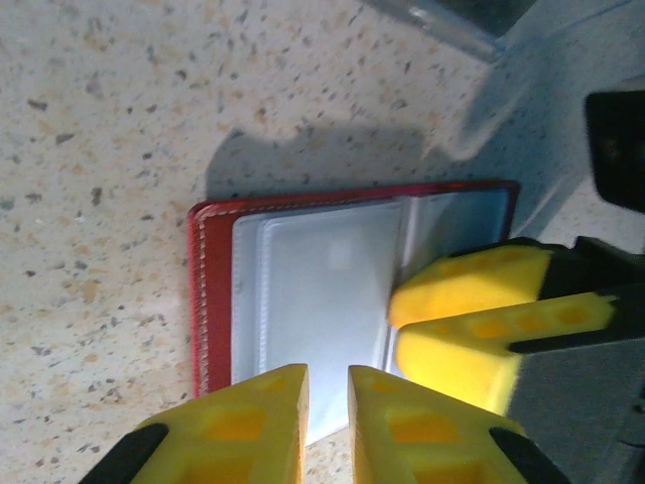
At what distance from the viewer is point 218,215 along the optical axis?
4.12 inches

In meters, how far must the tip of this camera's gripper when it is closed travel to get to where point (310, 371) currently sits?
0.05

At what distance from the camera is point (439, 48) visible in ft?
0.46

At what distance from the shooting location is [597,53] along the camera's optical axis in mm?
200

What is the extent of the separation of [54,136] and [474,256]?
5.77 inches

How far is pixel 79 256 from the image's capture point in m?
0.10

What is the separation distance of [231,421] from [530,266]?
0.411 ft

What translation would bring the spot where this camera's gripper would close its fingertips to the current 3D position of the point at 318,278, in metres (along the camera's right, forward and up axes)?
(-0.002, 0.035, 0.022)

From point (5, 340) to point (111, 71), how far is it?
0.07 m

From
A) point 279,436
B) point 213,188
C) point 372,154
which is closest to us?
point 279,436

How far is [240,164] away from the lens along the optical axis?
0.365 ft

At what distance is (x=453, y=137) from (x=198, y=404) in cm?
13.6

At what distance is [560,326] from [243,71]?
11.2 centimetres

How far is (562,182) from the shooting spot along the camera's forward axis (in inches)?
8.85

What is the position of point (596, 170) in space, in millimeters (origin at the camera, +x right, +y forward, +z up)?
(106, 150, 27)

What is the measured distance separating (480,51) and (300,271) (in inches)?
4.31

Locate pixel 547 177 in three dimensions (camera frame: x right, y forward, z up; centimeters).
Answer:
(12.4, 21.4, 3.5)

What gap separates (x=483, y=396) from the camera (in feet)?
0.36

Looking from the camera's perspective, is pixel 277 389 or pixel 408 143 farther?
pixel 408 143

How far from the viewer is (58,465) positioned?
0.11 m

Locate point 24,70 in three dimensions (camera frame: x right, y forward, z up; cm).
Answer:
(-6.0, 7.9, 3.5)

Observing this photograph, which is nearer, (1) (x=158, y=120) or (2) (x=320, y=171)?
(1) (x=158, y=120)

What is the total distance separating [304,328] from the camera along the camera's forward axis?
0.13 m

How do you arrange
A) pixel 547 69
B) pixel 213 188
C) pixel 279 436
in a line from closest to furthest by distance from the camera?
pixel 279 436 < pixel 213 188 < pixel 547 69

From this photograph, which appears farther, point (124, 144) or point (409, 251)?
point (409, 251)

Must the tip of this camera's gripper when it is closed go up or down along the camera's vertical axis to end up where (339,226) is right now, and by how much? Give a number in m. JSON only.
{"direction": "up", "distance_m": 0.039}

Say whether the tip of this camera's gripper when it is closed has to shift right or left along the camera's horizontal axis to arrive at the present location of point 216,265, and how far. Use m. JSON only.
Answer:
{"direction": "left", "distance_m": 0.031}
